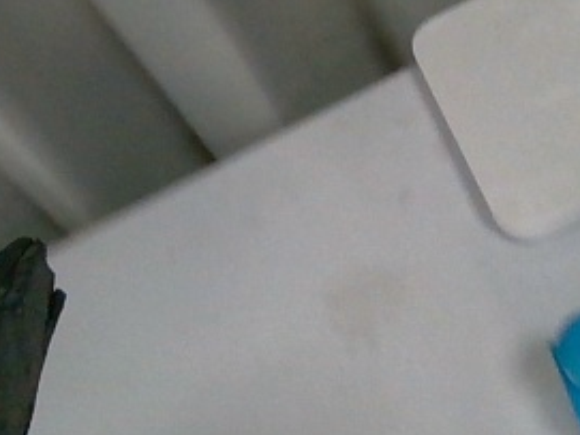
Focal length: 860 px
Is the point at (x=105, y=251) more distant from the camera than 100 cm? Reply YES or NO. NO
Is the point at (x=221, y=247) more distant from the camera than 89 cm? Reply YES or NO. NO
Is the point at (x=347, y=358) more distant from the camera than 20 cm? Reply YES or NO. YES
